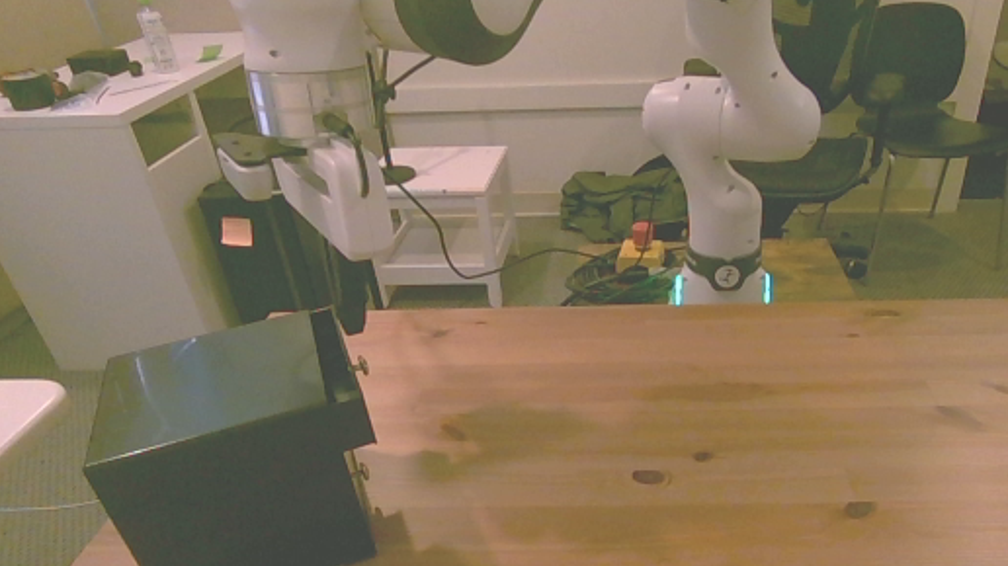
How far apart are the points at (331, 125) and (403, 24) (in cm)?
9.1
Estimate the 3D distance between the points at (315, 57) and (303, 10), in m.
0.030
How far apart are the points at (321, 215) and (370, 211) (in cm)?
6.5
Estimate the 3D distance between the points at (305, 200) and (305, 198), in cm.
0.2
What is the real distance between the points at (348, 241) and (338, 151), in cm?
6.3
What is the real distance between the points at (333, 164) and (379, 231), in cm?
5.5
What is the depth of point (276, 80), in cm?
53.8
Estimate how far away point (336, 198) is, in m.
0.534
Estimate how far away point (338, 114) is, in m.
0.559
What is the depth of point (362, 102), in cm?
57.4
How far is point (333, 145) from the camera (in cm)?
54.6
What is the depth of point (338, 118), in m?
0.559
